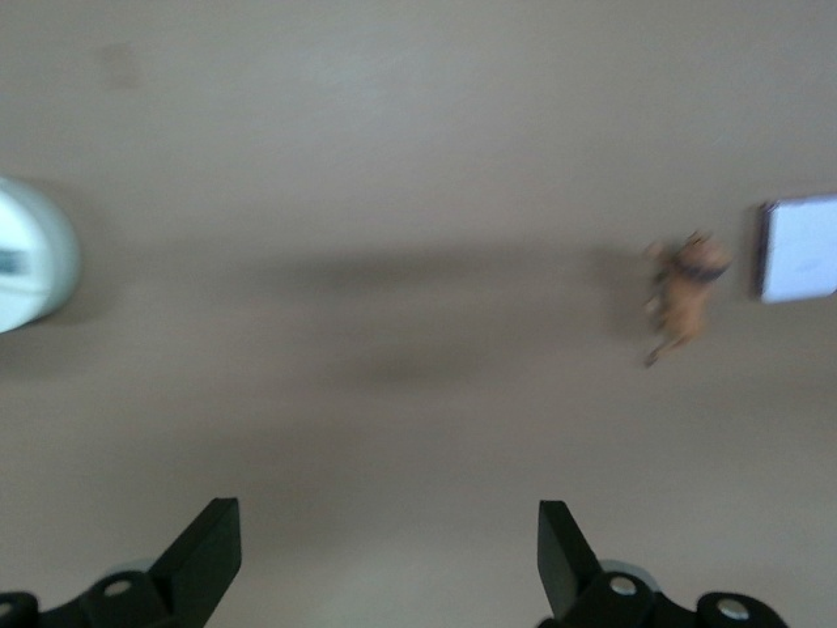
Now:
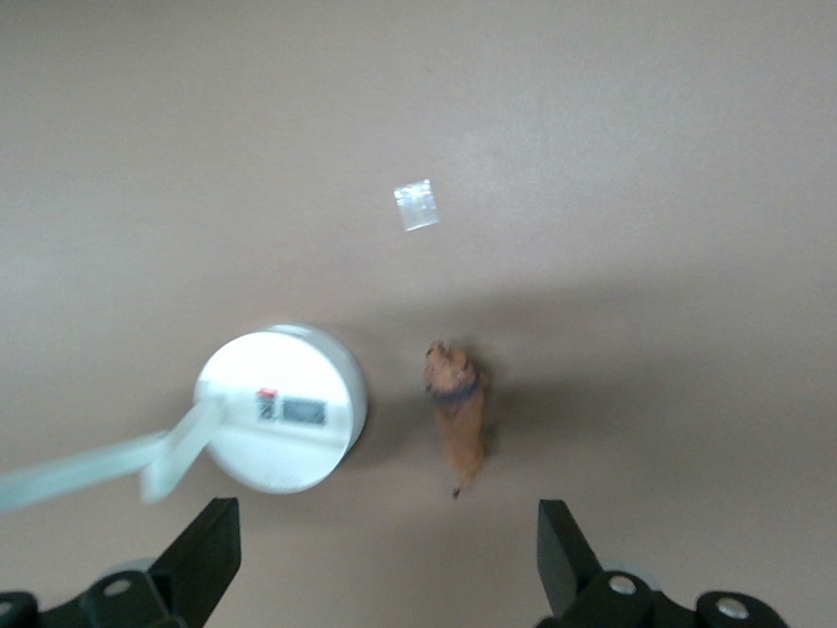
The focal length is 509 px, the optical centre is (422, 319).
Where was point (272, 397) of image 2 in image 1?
out of view
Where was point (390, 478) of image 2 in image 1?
[103, 331]
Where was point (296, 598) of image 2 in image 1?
[12, 449]
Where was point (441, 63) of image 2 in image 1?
out of view
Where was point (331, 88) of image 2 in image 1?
out of view
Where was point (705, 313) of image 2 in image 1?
[372, 194]
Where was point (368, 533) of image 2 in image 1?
[84, 383]
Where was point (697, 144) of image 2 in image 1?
[366, 46]
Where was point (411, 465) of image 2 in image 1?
[123, 318]
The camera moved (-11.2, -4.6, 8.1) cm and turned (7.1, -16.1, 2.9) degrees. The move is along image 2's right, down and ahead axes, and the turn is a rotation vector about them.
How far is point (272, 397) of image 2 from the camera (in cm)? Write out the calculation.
Match in image 1: out of view, so can't triangulate
Estimated depth ≈ 35.9 cm
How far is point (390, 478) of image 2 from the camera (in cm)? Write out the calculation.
Match in image 1: (103, 331)
Lens distortion: small
Corrected for the turn = (103, 331) rotated by (-7.1, 16.1, -2.9) degrees = (276, 401)
Shift in x = 276 − 390 = -114 px
Pixels from centre = 276 − 422 = -146 px
Depth = (focal length × move right − pixels from centre × move ahead) / shift = (509 × (-11.2) − (-146) × 8.1) / (-114) = (-5700.8 − (-1182.6)) / (-114) = -4518.2 / (-114) = 39.6 cm
